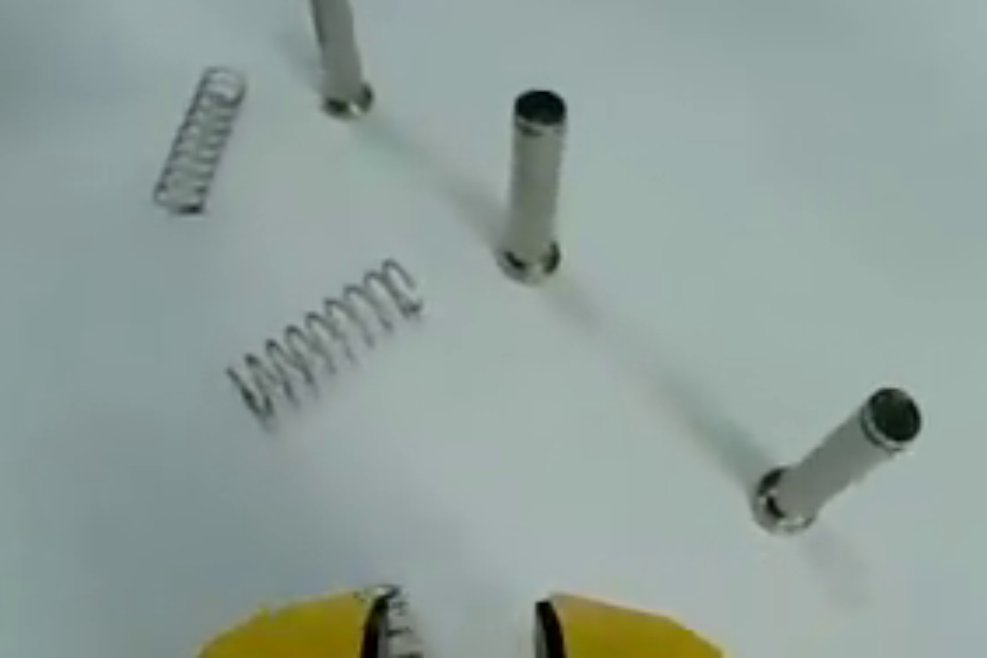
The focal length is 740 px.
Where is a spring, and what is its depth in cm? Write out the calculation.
Position in the image: (281, 372)
Opposite edges: (243, 400), (416, 281)
Size in the image = √((416 - 243)² + (400 - 281)²) = 210 px
Physical size ≈ 5.5 cm
Distance from the camera = focal length · physical size / size in the image = 740 · 5.5 / 210 = 19.4 cm
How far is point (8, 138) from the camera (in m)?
0.241
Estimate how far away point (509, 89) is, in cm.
23.7
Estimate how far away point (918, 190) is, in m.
0.208
